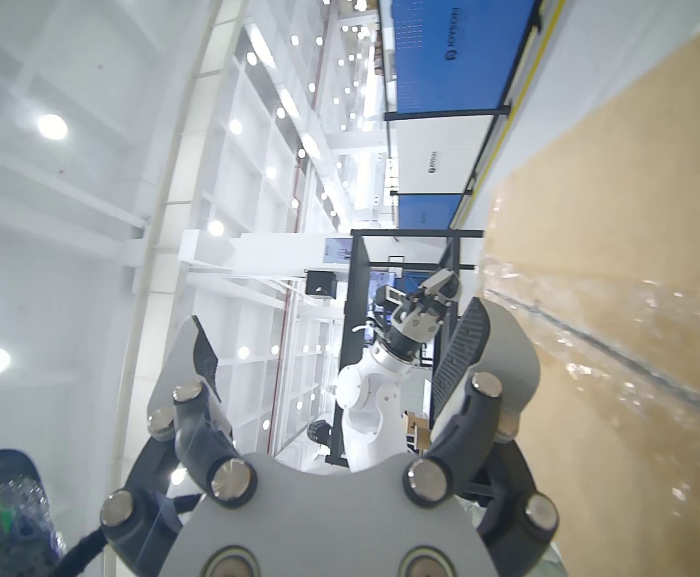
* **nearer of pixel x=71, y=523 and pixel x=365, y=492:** Pixel x=365, y=492.
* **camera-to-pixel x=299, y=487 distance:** 2.2 inches.
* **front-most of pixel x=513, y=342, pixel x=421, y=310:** Pixel x=513, y=342.
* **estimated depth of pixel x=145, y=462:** 2.6 inches.
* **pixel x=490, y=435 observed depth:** 2.6 inches.
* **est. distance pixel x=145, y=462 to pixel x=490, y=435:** 3.6 inches.
